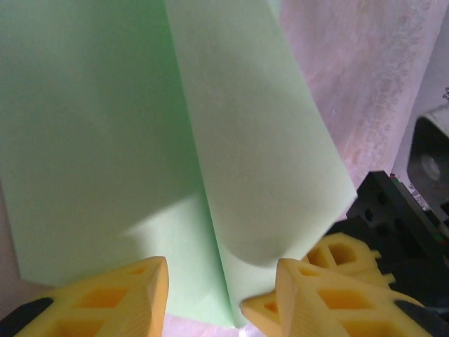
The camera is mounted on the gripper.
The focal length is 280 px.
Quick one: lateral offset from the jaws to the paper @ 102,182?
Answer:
1.3 in left.
